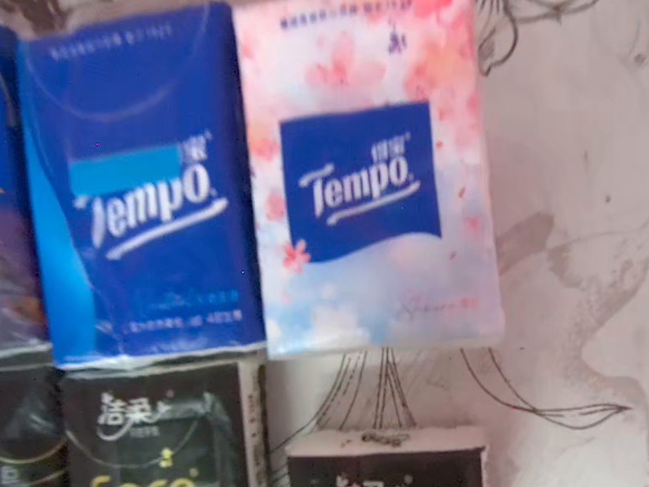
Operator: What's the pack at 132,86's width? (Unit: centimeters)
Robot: I'd put it at 5.2 cm.
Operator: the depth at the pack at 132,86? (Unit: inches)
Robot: It's roughly 4.9 in from the lens.
